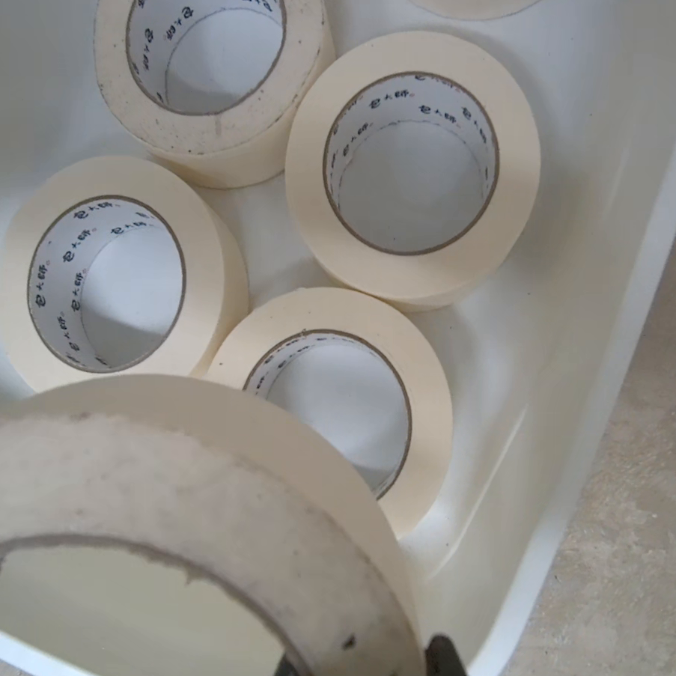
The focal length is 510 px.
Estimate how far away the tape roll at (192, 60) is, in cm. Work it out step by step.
Real size ≈ 11.6 cm
Edges: (95, 60), (332, 60)
Apparent size = 332 − 95 = 237 px
Depth = focal length × real size / apparent size = 510 × 11.6 / 237 = 25.0 cm
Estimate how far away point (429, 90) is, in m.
0.241
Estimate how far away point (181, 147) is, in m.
0.240
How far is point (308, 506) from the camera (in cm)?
7.2
